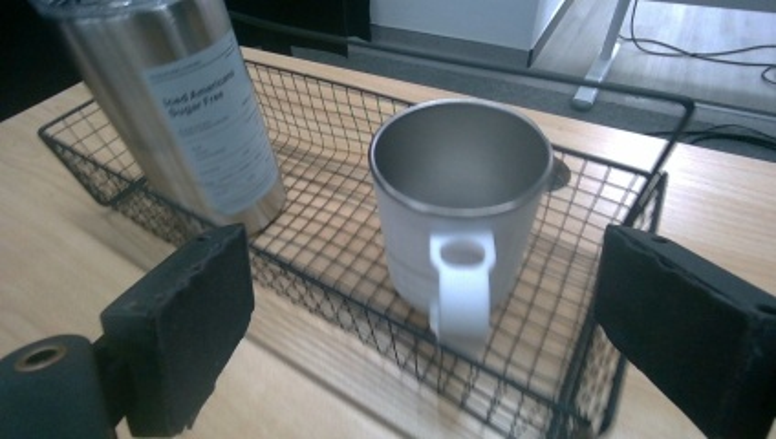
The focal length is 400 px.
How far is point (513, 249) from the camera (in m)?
0.197
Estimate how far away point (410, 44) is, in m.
1.868
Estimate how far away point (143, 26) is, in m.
0.188
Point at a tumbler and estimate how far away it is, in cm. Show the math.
Location: (202, 119)
Opposite edges: (119, 132), (240, 51)
Size in pixels = sqrt((240 - 119)**2 + (132 - 51)**2) = 146 px
Real size ~ 8.4 cm
Depth = focal length * real size / size in pixels = 400 * 8.4 / 146 = 23.0 cm
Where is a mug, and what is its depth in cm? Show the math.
Location: (458, 183)
Opposite edges: (403, 297), (497, 104)
Size in pixels = sqrt((497 - 403)**2 + (297 - 104)**2) = 215 px
Real size ~ 11.9 cm
Depth = focal length * real size / size in pixels = 400 * 11.9 / 215 = 22.1 cm
